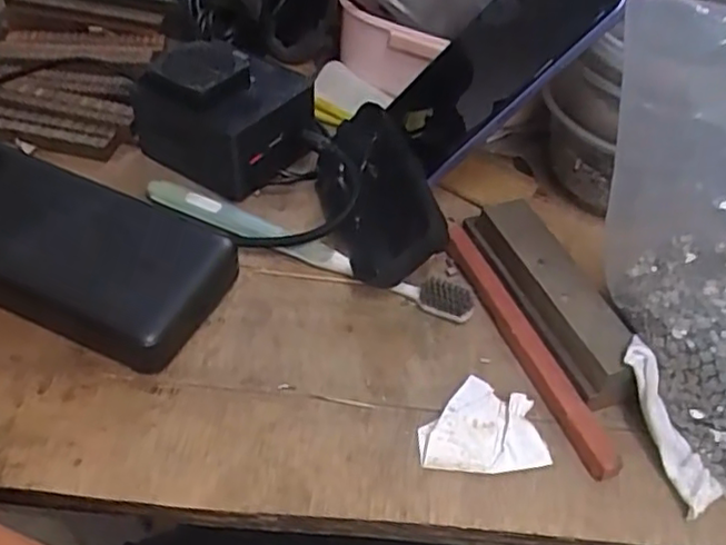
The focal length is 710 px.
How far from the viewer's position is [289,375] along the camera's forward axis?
316mm

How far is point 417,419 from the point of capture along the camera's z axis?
0.308 m

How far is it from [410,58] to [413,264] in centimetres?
15.0

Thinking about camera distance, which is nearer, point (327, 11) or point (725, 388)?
point (725, 388)

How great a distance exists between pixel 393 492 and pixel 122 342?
0.131 metres

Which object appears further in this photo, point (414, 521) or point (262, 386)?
point (262, 386)

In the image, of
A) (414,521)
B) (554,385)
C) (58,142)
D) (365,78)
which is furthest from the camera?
(365,78)

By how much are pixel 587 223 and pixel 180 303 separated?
0.744 feet

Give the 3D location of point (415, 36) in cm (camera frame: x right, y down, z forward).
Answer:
(3.1, -13.8, 41.1)

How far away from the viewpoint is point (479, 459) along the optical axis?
11.52 inches

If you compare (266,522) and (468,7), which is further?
(468,7)

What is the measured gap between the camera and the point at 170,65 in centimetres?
37.7

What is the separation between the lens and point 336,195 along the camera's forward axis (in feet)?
1.329

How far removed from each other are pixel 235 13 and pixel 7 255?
0.243 metres

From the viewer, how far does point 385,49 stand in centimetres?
43.0

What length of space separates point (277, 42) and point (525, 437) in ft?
1.024

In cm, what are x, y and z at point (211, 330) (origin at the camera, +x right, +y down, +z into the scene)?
(-7.2, 2.8, 33.8)

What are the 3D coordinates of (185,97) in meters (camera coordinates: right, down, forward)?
(-0.091, -0.090, 0.364)

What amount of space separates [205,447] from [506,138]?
0.272 meters

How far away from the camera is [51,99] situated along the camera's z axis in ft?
1.390

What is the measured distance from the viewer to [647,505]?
0.288m

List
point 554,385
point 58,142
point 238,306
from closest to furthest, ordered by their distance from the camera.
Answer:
point 554,385 < point 238,306 < point 58,142

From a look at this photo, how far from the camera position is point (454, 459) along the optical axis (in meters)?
0.292
